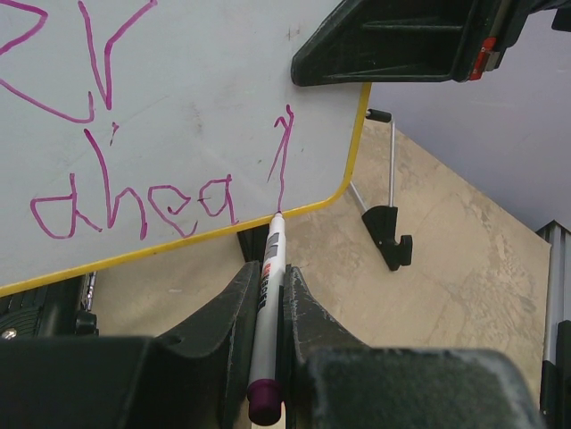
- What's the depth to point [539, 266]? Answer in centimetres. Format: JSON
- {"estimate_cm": 46.5}
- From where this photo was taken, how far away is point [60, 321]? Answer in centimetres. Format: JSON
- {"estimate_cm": 18.0}
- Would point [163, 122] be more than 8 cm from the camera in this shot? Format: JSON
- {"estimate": true}
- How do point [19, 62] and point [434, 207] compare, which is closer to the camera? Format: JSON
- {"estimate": "point [19, 62]"}
